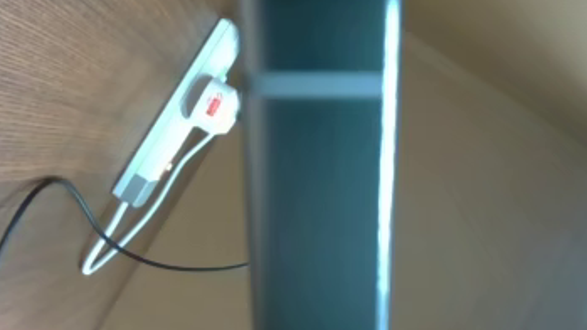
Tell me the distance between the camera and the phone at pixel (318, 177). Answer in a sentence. The distance between the lens and the phone at pixel (318, 177) is 0.051 meters.
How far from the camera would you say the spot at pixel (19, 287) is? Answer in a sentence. From the viewpoint of this photo, the spot at pixel (19, 287) is 0.432 meters away.
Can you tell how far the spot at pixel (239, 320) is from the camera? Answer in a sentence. The spot at pixel (239, 320) lies at roughly 0.917 meters from the camera.
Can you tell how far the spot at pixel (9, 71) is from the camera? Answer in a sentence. The depth of the spot at pixel (9, 71) is 0.253 meters.
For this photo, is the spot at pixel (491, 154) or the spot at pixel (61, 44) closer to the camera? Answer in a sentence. Between the spot at pixel (491, 154) and the spot at pixel (61, 44), the lens is nearest to the spot at pixel (61, 44).
